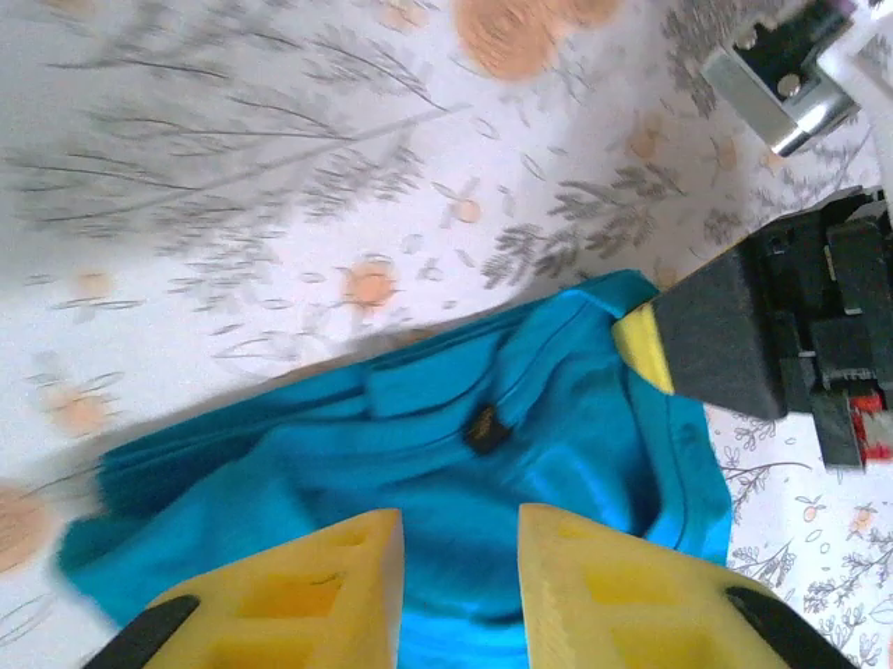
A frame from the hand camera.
how wide would u say the small dark label at column 484, row 432 is
-> 0.6 inches
What's the camera's distance to the blue cloth?
(1) 3.2 inches
(2) 1.6 inches
(3) 6.7 inches
-> 3
